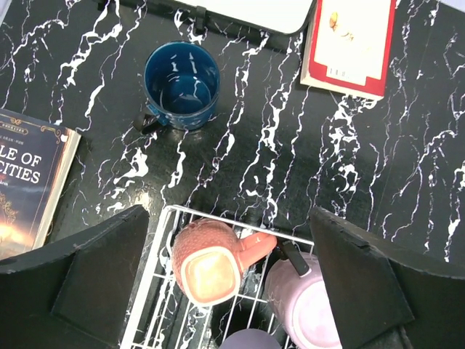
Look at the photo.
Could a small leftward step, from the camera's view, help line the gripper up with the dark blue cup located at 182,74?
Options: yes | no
yes
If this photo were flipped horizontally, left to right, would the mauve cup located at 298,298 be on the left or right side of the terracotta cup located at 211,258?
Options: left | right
left
